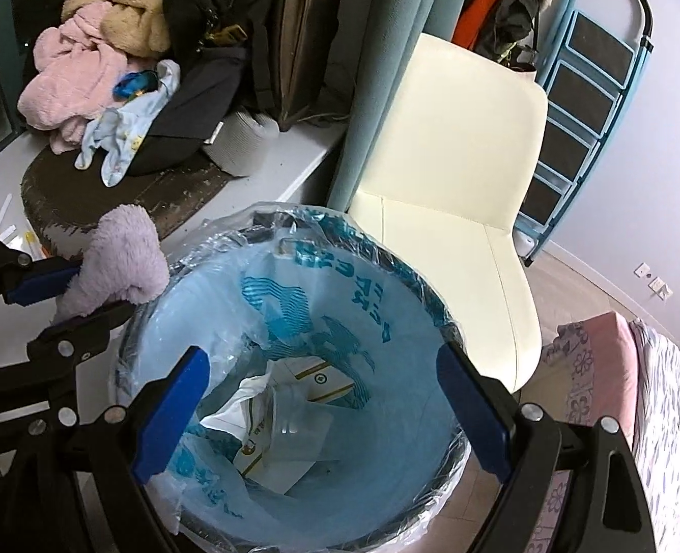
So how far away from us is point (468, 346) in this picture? 0.504 m
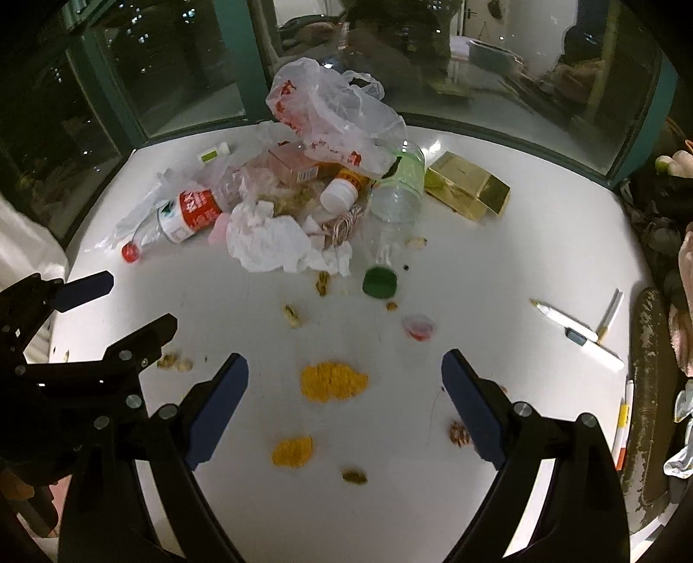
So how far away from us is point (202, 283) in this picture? 0.303 m
